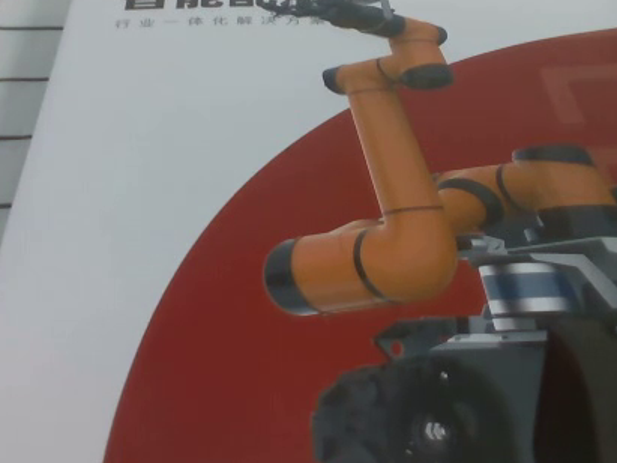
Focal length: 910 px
* **d(the surface at column 81, row 284, the surface at column 313, row 332) (cm):** 6.4
* **measured depth of the surface at column 539, row 139 (cm):** 26.9
* **real distance the surface at column 385, row 161 to the surface at column 242, row 328 (cm):** 6.7
* **the surface at column 371, row 284 distance from the surface at column 539, row 139 (cm):** 7.6
* **the surface at column 385, row 161 z distance from camera (cm):** 26.2
